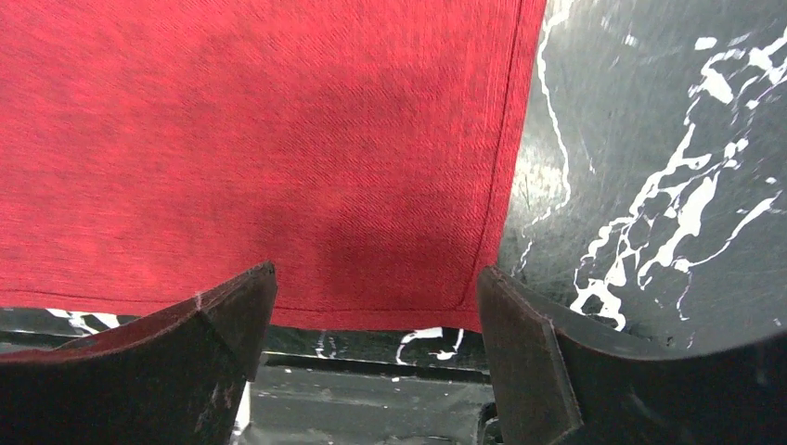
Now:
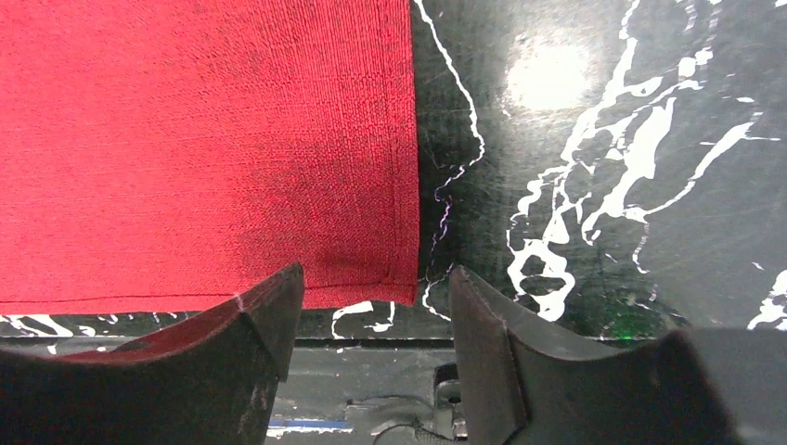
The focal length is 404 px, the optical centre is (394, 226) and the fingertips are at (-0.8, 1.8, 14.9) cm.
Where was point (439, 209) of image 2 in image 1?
[523, 244]
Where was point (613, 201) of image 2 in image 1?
[665, 252]
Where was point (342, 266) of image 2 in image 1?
[414, 290]
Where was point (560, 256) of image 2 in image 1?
[616, 297]
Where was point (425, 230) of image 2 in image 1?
[506, 262]
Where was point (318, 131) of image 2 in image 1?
[437, 167]
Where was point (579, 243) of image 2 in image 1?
[634, 287]
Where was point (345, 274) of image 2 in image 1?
[418, 298]
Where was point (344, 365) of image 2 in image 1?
[395, 396]
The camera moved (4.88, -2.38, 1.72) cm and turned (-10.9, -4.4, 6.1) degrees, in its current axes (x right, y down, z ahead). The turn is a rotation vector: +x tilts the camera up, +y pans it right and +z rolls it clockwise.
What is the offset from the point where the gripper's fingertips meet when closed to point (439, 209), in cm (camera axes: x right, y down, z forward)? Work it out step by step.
Same point in image 1: (523, 244)
Lens distortion: small
Corrected for the turn = (523, 244) rotated by (10.9, 4.4, -6.1) degrees = (557, 150)
Shift in x = 557 - 439 = 118 px
Pixels from centre = 557 - 394 = 163 px
Depth = (focal length · move right - pixels from centre · move ahead) / shift = (404 · 4.88 - 163 · 1.72) / 118 = (1971.52 - 280.36) / 118 = 1691.16 / 118 = 14.3 cm
Right of the camera = (x - centre x) · depth / focal length = (439 - 394) · 14.3 / 404 = 1.6 cm
Down from the camera = (y - centre y) · depth / focal length = (209 - 226) · 14.3 / 404 = -0.6 cm
Offset = (right, down, depth) - fingertips = (1.6, -0.6, 14.3) - (-0.8, 1.8, 14.9) = (2.4, -2.4, -0.6) cm
Between the fingers? no
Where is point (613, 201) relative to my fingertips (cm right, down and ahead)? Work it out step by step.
Same point in image 1: (665, 252)
Lens distortion: small
Corrected for the turn = (665, 252) rotated by (10.9, 4.4, -6.1) degrees = (714, 141)
Shift in x = 714 - 613 = 101 px
Pixels from centre = 714 - 394 = 320 px
Depth = (focal length · move right - pixels from centre · move ahead) / shift = (404 · 4.88 - 320 · 1.72) / 101 = (1971.52 - 550.4) / 101 = 1421.12 / 101 = 14.1 cm
Right of the camera = (x - centre x) · depth / focal length = (613 - 394) · 14.1 / 404 = 7.6 cm
Down from the camera = (y - centre y) · depth / focal length = (201 - 226) · 14.1 / 404 = -0.9 cm
Offset = (right, down, depth) - fingertips = (7.6, -0.9, 14.1) - (-0.8, 1.8, 14.9) = (8.4, -2.7, -0.8) cm
Between the fingers? no
